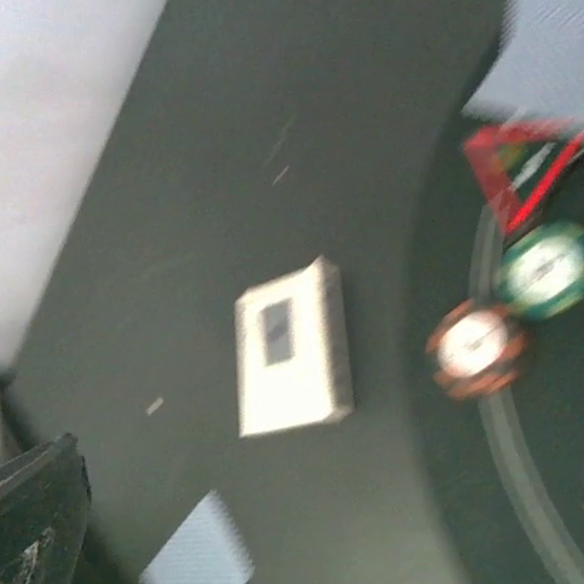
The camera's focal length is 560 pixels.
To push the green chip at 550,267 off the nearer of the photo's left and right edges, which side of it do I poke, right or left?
left
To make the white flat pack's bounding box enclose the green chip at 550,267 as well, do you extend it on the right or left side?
right
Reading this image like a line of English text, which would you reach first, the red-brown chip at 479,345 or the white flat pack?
the white flat pack
